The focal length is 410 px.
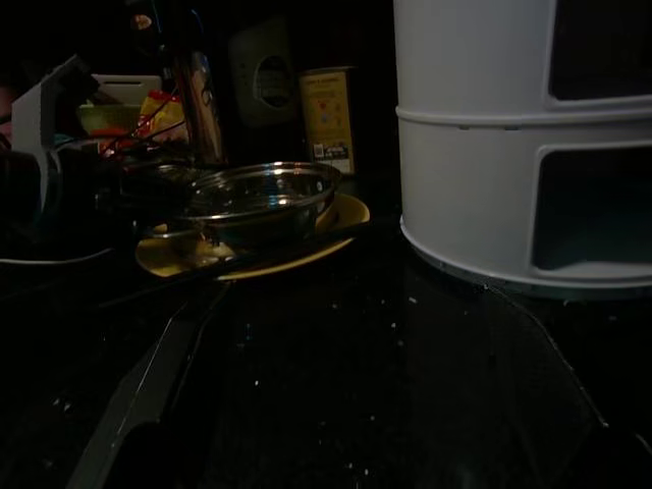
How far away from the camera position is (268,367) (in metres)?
0.234

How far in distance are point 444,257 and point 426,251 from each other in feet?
0.063

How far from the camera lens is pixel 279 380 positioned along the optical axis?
22.2 centimetres

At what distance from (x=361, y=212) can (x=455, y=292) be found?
0.142 meters

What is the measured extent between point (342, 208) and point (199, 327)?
33.8 centimetres

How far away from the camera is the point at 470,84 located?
9.43 inches

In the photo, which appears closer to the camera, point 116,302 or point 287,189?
point 116,302

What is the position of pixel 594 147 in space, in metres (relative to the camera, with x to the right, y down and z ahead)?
(0.143, -0.048, 0.217)

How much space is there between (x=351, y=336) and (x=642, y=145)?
0.187m

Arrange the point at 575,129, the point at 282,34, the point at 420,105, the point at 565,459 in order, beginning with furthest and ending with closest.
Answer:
the point at 282,34 → the point at 420,105 → the point at 575,129 → the point at 565,459

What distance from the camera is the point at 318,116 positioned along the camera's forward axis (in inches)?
22.96

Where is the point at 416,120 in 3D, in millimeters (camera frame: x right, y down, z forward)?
(64, -81, 285)

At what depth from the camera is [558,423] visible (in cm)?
7.1

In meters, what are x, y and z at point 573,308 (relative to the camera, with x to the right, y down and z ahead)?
(0.152, 0.043, 0.250)

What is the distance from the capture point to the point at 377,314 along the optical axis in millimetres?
270

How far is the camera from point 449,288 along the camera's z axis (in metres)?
0.289

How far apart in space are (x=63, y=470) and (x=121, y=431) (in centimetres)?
16.6

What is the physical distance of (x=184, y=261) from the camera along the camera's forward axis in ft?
1.173

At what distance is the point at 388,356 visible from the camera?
0.231 m

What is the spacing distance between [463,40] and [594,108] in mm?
79

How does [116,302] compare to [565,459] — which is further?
[116,302]

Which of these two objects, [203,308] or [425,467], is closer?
[203,308]

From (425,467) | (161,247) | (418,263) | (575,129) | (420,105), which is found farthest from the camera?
(161,247)
